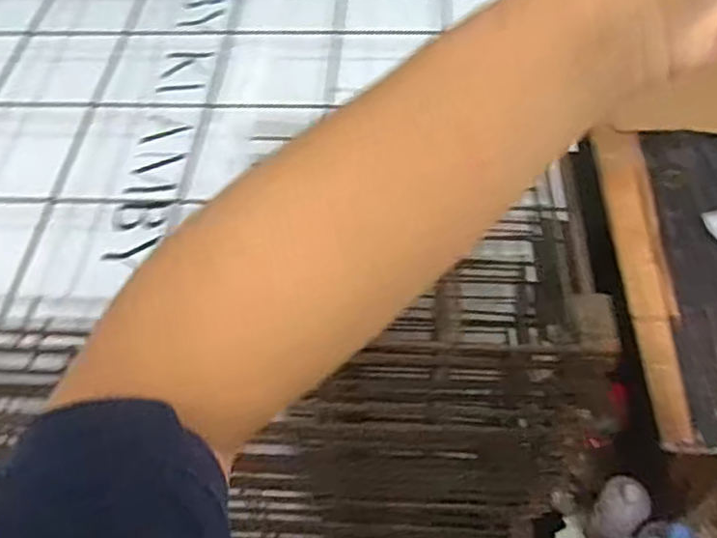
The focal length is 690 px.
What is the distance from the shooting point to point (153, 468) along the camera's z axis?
0.251 m

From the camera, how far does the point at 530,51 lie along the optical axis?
202 millimetres

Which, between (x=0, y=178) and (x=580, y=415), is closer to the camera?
(x=0, y=178)

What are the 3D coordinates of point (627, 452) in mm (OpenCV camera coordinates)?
(505, 341, 1327)

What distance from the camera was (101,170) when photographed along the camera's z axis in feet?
1.898

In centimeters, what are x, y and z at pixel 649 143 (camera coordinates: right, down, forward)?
(41.1, -17.7, 96.1)

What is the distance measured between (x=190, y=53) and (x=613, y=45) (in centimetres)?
53.4

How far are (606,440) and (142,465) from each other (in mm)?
1242

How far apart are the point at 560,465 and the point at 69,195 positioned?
1136 mm

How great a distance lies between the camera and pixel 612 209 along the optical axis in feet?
3.059

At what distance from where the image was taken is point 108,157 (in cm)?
58.9

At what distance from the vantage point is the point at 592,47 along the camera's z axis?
0.205 m

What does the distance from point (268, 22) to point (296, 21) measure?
0.027m

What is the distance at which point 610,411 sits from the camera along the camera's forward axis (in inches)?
51.79

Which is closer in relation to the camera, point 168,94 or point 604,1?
point 604,1

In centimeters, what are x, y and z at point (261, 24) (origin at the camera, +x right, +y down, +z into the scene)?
(-9.3, -23.5, 65.1)

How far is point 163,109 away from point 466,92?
461mm

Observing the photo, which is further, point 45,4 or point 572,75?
point 45,4

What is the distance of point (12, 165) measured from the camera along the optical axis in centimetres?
61.2

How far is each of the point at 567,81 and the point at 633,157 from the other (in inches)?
32.37

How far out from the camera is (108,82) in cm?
62.7

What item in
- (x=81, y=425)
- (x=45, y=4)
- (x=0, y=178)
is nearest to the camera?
(x=81, y=425)

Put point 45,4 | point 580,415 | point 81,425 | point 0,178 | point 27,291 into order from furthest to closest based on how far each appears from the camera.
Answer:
point 580,415
point 45,4
point 0,178
point 27,291
point 81,425
